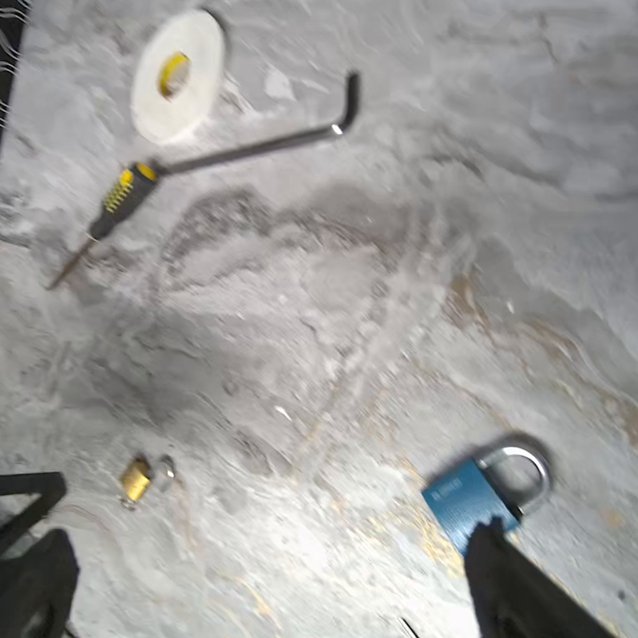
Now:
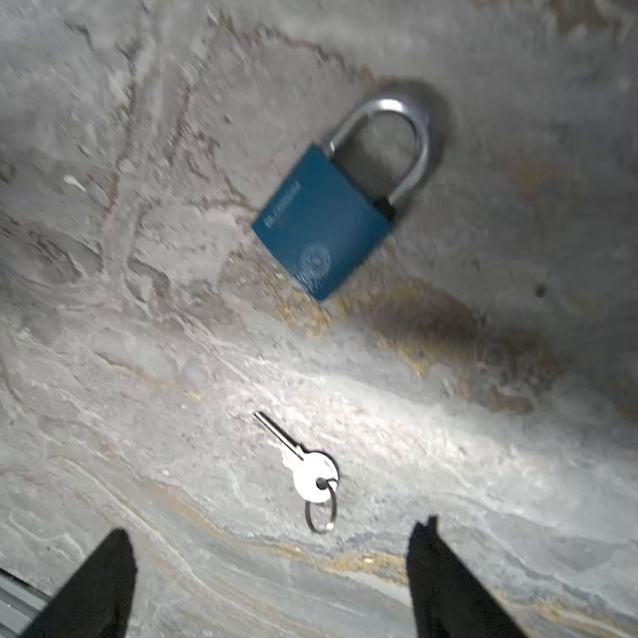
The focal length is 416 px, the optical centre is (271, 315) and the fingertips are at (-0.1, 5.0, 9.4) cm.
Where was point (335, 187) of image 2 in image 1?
[483, 489]
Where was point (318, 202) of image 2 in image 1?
[471, 495]
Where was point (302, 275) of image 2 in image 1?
[453, 534]
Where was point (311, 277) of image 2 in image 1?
[460, 538]
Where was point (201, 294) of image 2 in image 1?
[368, 518]
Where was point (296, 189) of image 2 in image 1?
[457, 483]
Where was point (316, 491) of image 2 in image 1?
out of view
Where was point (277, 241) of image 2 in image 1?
[439, 508]
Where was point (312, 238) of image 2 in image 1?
[464, 515]
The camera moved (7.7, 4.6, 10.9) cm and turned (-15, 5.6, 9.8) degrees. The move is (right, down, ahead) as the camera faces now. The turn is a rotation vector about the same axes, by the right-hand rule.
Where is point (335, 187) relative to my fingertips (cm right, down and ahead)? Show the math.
In image 1: (483, 489)
Lens distortion: small, but non-square pixels can throw off triangulation
Depth by eye ≈ 13.1 cm
Right of the camera ≈ 2.0 cm
Down from the camera ≈ -3.8 cm
From the fingertips = (right, down, depth) − fingertips = (2.0, -3.8, 13.1) − (-0.1, 5.0, 9.4) = (2.1, -8.8, 3.7) cm
Between the fingers? no
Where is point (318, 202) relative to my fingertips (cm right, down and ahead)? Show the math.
In image 1: (471, 495)
Lens distortion: small, but non-square pixels can throw off triangulation
Depth by eye ≈ 13.4 cm
Right of the camera ≈ 1.5 cm
Down from the camera ≈ -3.4 cm
From the fingertips = (right, down, depth) − fingertips = (1.5, -3.4, 13.4) − (-0.1, 5.0, 9.4) = (1.6, -8.4, 4.0) cm
Between the fingers? no
